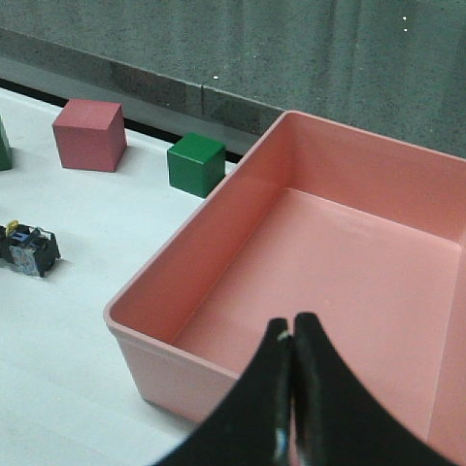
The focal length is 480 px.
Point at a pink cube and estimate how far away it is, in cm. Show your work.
Position in the image: (89, 126)
Opposite edges: (54, 132), (125, 138)
Size in the image = sqrt((125 - 54)**2 + (138 - 132)**2) = 71 px
True size ~ 8.1 cm
Depth = focal length * true size / size in the image = 480 * 8.1 / 71 = 54.8 cm
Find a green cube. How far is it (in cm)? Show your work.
Position in the image: (197, 157)
Opposite edges: (186, 190), (205, 137)
Size in the image = sqrt((205 - 186)**2 + (190 - 137)**2) = 56 px
True size ~ 6.5 cm
Depth = focal length * true size / size in the image = 480 * 6.5 / 56 = 55.7 cm
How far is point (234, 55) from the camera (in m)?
0.629
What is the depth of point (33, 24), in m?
0.628
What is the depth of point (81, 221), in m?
0.507
